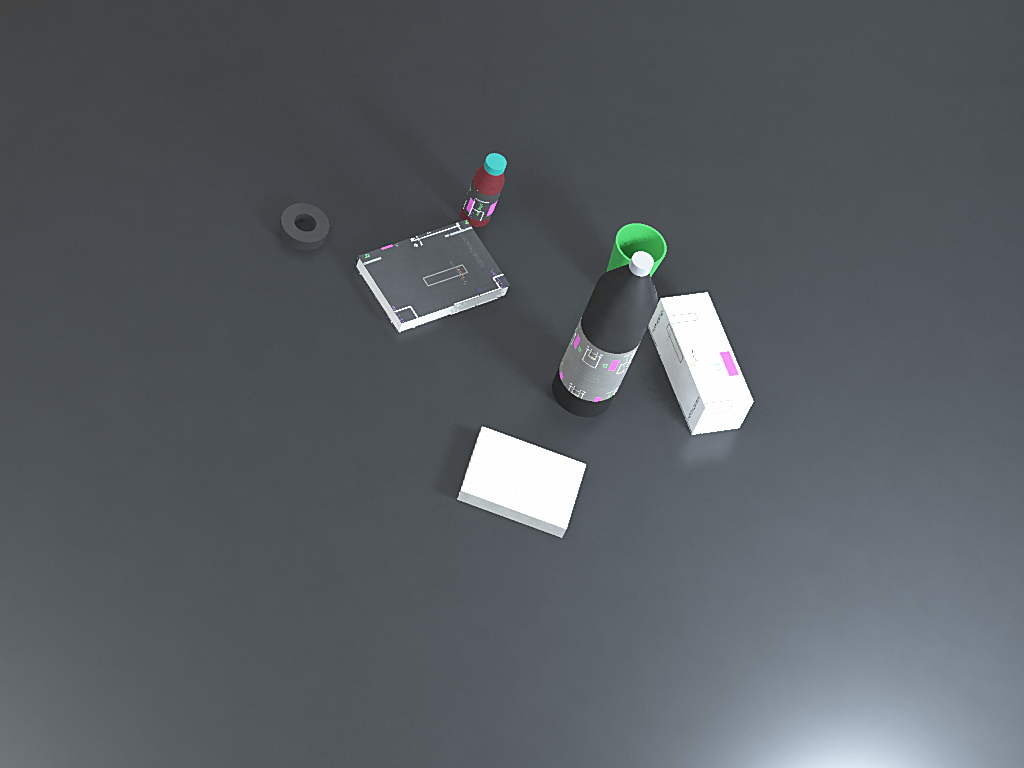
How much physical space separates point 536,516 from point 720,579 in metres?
0.272

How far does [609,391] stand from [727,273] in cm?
35.7

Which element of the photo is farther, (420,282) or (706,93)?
(706,93)

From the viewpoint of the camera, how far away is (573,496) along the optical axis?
501.0 centimetres

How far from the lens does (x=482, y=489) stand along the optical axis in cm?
497.9

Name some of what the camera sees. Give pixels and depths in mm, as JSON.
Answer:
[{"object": "box", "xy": [700, 363], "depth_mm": 5142}]

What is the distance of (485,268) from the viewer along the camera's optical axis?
520.0 cm

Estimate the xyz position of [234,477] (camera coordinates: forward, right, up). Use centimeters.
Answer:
(491.8, -37.3, -12.6)

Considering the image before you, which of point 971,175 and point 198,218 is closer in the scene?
point 198,218

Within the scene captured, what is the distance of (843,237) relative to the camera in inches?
214.06

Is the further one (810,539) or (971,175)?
(971,175)

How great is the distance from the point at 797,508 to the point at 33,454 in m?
1.072

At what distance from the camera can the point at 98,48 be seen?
208.17 inches

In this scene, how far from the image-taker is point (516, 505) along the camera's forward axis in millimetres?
4978

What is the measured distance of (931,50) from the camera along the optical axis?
5706mm

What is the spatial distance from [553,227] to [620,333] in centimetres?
38.8

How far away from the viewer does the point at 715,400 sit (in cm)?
511.1

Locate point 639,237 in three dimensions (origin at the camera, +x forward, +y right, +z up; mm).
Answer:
(5220, 182, 209)
